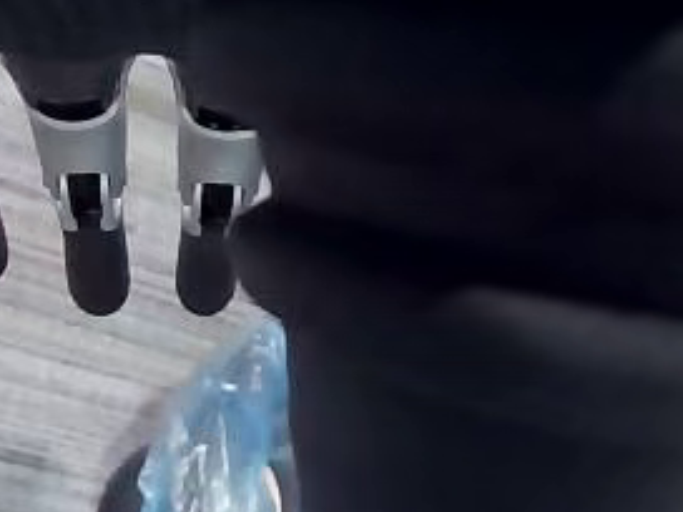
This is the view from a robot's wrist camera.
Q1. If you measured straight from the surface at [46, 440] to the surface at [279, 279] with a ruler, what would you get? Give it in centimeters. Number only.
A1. 54.9

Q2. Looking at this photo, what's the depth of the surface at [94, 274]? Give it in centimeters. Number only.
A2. 17.7

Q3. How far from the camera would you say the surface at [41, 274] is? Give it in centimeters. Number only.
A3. 59.6

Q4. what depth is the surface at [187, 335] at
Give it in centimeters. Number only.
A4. 64.8

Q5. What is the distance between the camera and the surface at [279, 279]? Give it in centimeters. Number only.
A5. 6.6

